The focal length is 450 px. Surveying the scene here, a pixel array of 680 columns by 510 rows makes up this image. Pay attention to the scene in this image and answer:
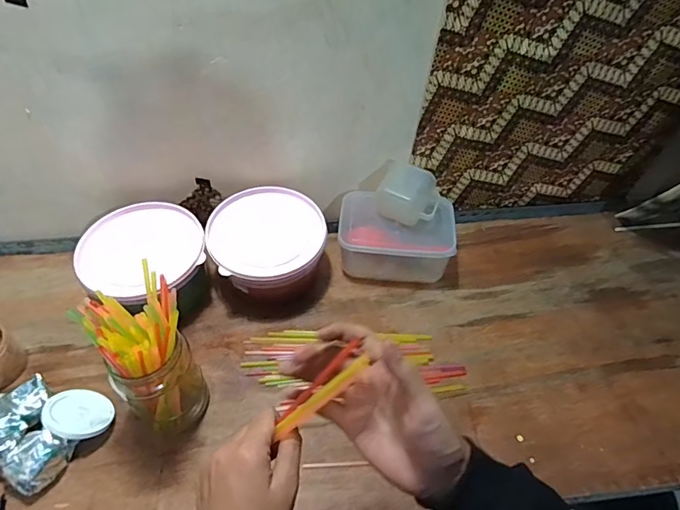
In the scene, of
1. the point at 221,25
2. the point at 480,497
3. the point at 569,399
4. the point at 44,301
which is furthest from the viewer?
the point at 44,301

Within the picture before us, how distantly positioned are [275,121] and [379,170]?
0.211 m

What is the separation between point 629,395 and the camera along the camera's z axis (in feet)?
2.222

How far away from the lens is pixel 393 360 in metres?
0.354

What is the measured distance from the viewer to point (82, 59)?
60.1 cm

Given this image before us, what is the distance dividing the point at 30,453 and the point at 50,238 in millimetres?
409

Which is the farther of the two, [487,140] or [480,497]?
[487,140]

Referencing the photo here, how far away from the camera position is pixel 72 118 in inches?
26.29

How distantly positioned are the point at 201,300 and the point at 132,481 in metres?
0.282

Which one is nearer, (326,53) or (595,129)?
(326,53)

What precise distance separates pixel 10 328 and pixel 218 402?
37.4cm

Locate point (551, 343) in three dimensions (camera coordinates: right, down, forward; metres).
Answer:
(0.339, 0.141, 0.730)

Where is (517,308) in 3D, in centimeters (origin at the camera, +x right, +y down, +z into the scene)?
(30.3, 9.0, 77.6)

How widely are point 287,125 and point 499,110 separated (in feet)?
1.134

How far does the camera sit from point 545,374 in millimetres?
700

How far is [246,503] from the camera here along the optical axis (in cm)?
37.5

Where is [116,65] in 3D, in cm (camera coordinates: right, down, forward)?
(-30.4, -25.8, 61.5)

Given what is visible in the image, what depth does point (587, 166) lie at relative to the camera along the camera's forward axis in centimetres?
87.3

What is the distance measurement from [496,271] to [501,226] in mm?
112

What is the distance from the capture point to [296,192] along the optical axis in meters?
0.780

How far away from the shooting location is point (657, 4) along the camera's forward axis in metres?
0.639

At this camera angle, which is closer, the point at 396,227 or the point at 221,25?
the point at 221,25

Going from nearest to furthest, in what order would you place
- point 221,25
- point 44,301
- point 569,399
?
point 221,25 < point 569,399 < point 44,301
